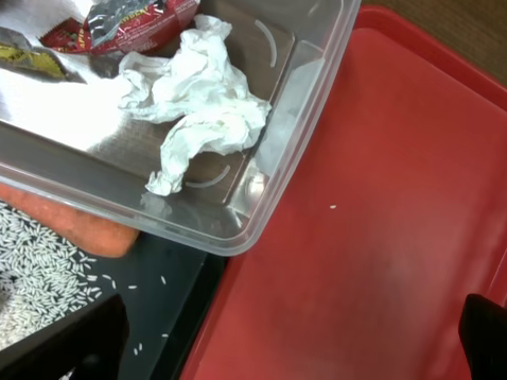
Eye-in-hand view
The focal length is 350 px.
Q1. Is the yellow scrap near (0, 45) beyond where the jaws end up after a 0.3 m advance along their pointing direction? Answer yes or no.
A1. No.

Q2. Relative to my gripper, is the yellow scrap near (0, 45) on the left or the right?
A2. left

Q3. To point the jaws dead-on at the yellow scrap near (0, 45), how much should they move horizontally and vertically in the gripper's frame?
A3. 0.168 m left, 0.061 m up.

